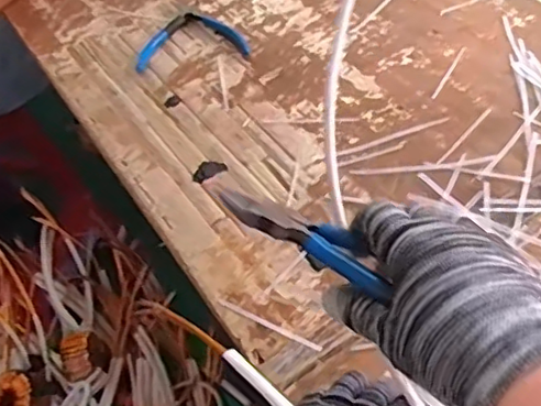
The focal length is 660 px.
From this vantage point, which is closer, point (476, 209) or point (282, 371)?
point (282, 371)

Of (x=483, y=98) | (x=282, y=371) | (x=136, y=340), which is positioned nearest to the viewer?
(x=282, y=371)

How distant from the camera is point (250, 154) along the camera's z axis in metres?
0.670

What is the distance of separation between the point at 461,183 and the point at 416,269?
0.332 meters

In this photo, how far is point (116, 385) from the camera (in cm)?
90.5

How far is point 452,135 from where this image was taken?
24.96 inches

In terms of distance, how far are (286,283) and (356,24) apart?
391mm

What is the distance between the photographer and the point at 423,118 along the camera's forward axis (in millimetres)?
661

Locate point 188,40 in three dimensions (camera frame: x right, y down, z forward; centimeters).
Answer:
(-9.3, -19.7, 83.2)

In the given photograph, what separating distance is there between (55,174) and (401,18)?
837 millimetres

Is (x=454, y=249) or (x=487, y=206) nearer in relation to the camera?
(x=454, y=249)

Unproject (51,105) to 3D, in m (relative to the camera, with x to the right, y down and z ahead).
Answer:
(-0.358, -0.165, 1.205)

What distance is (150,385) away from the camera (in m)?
0.907

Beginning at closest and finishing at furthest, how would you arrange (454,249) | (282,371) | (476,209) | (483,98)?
(454,249)
(282,371)
(476,209)
(483,98)

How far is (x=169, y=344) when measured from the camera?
0.949 meters

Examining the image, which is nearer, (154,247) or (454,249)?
(454,249)

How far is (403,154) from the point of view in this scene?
626 millimetres

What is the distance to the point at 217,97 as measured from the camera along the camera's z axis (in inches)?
29.23

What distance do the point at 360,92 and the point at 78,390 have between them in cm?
51.4

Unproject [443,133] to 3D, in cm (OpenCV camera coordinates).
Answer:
(17.4, -7.0, 63.9)

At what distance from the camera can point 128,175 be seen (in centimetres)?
67.3

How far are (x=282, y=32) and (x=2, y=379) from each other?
0.547m

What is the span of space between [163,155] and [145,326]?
34.1 centimetres
